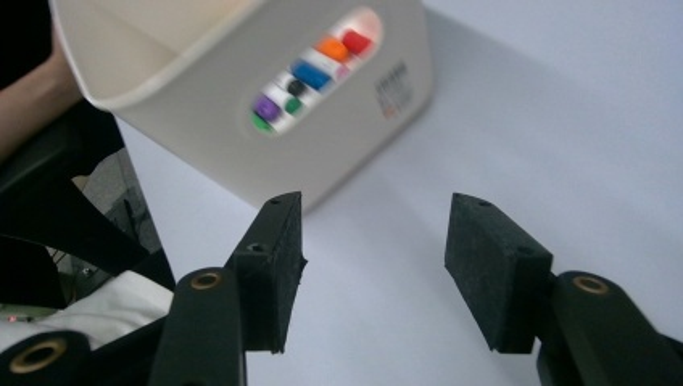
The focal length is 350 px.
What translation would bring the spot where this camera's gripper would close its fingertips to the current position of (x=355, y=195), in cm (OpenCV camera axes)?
(0.1, -0.5, 14.4)

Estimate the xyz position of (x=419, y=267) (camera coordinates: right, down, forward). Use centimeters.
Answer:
(4.8, 4.6, 21.5)

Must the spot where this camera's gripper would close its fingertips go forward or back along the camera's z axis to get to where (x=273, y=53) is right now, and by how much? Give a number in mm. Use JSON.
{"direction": "forward", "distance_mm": 44}

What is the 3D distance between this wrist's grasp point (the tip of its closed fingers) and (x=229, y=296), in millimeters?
58

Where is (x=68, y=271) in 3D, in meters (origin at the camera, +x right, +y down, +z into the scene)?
(-1.091, 0.313, 1.390)

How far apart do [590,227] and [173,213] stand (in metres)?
0.319

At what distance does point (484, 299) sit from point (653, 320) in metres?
0.147

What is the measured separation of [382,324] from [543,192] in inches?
4.91

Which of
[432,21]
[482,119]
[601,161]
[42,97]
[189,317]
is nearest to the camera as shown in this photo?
[189,317]

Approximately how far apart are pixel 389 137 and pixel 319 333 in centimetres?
14.2

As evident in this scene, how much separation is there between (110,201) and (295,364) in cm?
161.6

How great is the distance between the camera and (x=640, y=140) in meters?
0.202

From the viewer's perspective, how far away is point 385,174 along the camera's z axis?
0.255 meters

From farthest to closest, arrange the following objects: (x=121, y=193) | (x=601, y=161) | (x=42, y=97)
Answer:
(x=121, y=193)
(x=42, y=97)
(x=601, y=161)

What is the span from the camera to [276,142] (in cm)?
19.3

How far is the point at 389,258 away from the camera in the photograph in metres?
0.224

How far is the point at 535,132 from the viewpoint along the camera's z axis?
8.95 inches

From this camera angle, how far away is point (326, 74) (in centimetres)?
29.9

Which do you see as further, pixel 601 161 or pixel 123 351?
pixel 601 161

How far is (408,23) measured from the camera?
7.68 inches

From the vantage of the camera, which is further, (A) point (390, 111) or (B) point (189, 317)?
(A) point (390, 111)

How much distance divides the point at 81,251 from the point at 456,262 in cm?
58.1

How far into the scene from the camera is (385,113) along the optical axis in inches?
9.14

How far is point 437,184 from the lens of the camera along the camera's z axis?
237 mm

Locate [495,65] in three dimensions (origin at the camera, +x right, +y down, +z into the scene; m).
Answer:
(0.116, -0.097, 0.263)

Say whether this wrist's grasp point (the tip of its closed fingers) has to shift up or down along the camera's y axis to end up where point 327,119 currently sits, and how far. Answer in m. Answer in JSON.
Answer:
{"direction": "up", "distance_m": 0.049}

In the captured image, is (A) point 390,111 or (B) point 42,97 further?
(B) point 42,97
